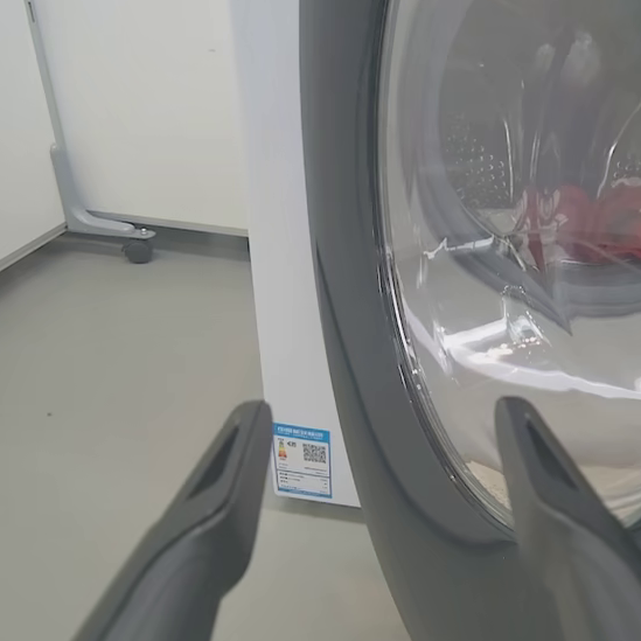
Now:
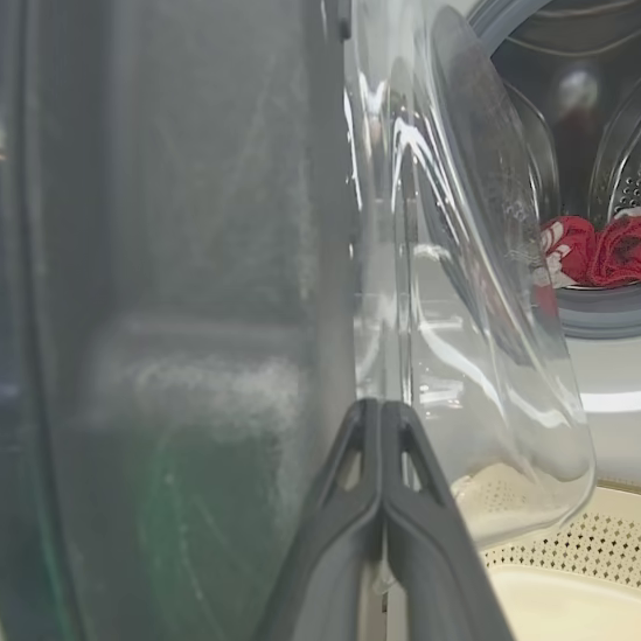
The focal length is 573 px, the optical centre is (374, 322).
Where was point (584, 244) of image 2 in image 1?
[579, 215]
